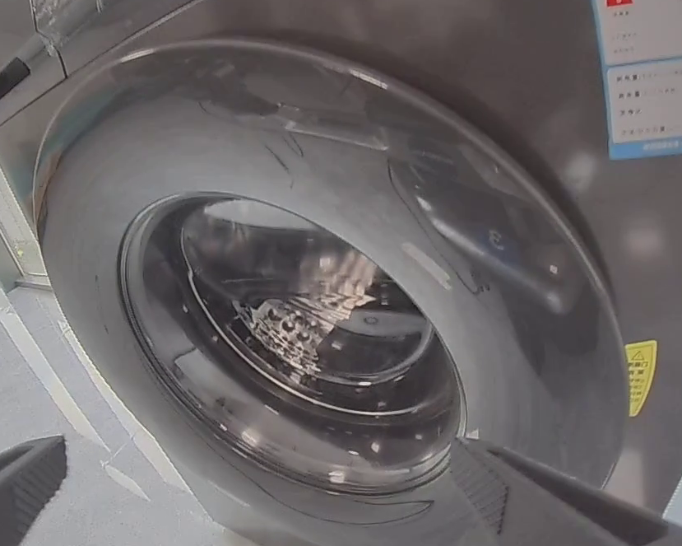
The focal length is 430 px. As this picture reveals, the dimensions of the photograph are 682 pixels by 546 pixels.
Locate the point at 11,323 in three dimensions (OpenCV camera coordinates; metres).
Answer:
(-1.554, 0.283, 1.666)

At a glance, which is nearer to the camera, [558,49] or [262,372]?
[558,49]

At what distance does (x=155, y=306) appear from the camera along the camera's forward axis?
1.249 ft

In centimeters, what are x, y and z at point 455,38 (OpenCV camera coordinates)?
(4.8, -9.0, 15.5)

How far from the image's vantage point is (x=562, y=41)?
0.14 m

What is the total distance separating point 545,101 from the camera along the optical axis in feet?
0.52

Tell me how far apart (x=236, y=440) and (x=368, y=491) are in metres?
0.14

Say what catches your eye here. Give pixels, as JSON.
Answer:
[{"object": "door", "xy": [311, 351]}]

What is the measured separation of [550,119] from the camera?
16.0cm

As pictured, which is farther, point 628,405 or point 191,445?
point 191,445

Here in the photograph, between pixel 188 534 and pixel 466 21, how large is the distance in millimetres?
830

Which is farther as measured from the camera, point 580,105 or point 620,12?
point 580,105

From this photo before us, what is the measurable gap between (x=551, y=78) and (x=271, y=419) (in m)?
0.40

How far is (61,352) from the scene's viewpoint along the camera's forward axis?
133.2cm

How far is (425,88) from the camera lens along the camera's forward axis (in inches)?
6.76

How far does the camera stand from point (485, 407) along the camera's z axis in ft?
0.85

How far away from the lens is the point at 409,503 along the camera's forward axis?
36.5 centimetres

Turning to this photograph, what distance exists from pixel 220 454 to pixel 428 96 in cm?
40.8
